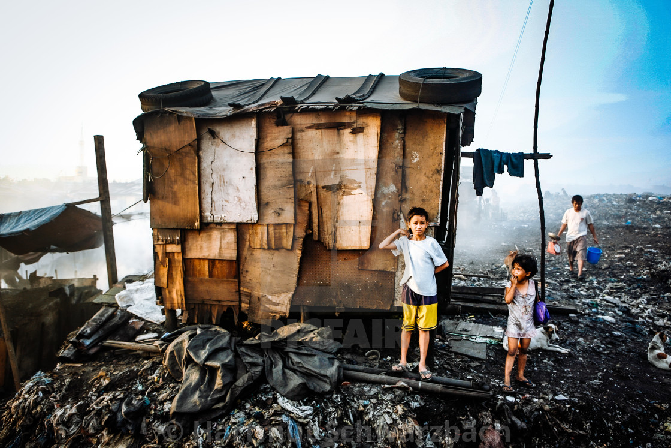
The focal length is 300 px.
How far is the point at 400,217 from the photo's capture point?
3.77 meters

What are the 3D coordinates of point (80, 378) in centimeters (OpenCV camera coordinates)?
(-335, 203, 399)

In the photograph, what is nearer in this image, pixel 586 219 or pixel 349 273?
pixel 349 273

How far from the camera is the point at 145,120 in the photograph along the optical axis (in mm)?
4164

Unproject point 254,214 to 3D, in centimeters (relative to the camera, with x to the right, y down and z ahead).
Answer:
(-106, -13, 400)

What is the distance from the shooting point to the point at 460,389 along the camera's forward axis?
3.03 m

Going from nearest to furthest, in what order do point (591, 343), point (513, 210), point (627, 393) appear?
point (627, 393) < point (591, 343) < point (513, 210)

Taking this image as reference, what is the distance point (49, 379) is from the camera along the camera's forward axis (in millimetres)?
3896

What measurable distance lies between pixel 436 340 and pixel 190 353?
123 inches

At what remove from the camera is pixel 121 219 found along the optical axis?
577 inches

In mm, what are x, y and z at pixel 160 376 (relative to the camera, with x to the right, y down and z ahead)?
(-2067, 1809, 3586)

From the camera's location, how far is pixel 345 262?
397 cm

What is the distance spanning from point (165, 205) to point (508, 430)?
15.6 ft

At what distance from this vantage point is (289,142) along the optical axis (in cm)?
382

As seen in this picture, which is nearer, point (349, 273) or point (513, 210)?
point (349, 273)

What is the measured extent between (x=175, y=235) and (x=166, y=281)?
73 cm

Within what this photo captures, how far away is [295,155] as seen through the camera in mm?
3869

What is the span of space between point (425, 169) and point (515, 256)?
137cm

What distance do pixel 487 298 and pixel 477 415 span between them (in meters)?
2.90

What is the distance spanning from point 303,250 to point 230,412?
1.93m

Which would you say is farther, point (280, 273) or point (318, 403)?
point (280, 273)

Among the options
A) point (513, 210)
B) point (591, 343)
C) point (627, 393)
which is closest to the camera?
point (627, 393)

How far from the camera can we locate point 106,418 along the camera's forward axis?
308cm
